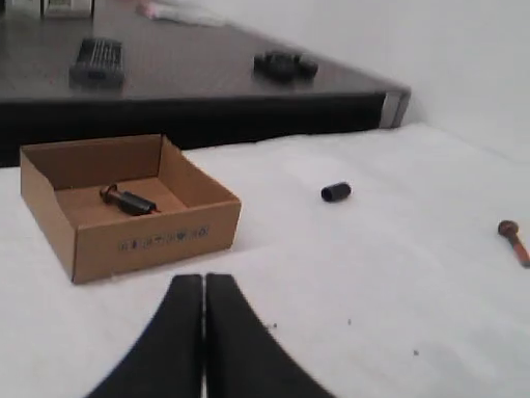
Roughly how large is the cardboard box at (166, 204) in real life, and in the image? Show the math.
Real size ~ 17.8 cm
Opposite edges: (33, 216), (238, 198)
Size in the image = sqrt((238 - 33)**2 + (216 - 198)**2) = 206 px
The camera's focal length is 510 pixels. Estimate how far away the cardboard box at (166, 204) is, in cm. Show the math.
Distance = focal length * real size / size in the image = 510 * 17.8 / 206 = 44.1 cm
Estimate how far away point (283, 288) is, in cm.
41.7
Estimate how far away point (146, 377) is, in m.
0.07
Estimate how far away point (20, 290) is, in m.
0.37
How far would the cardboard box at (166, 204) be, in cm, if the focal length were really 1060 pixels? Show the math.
Distance = focal length * real size / size in the image = 1060 * 17.8 / 206 = 91.6 cm
